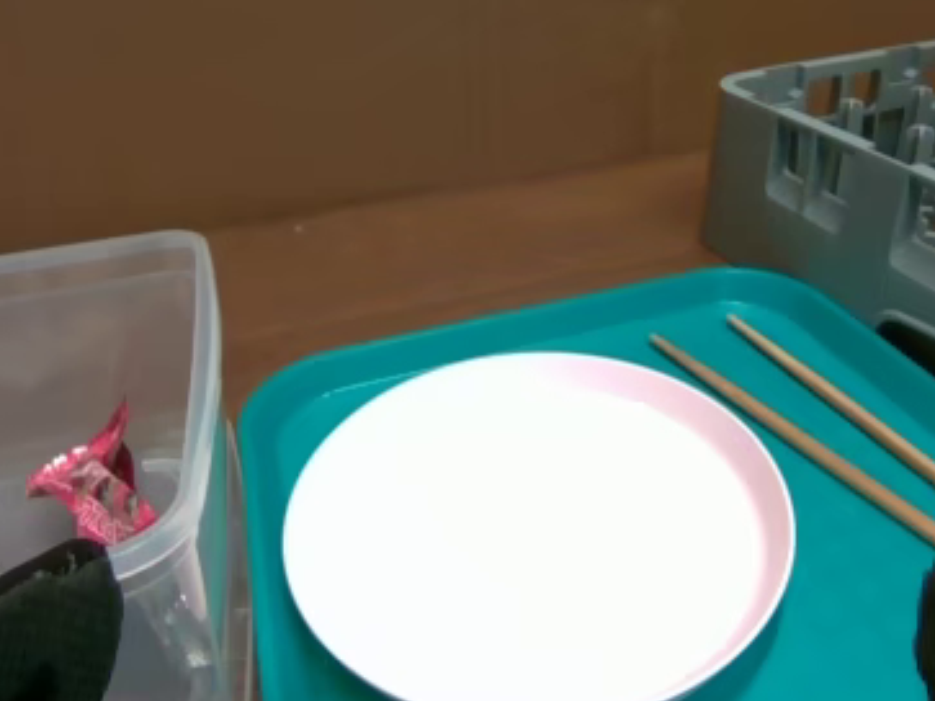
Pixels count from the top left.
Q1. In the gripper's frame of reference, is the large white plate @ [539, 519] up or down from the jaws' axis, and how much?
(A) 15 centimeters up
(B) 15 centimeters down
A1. (B) 15 centimeters down

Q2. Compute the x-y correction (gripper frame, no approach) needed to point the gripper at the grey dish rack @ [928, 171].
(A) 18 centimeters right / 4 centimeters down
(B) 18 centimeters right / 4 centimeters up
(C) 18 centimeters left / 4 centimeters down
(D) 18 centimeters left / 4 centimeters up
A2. (A) 18 centimeters right / 4 centimeters down

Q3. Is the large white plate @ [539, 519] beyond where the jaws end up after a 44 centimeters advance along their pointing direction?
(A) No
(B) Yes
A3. (A) No

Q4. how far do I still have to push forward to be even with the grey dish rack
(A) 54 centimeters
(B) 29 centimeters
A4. (B) 29 centimeters

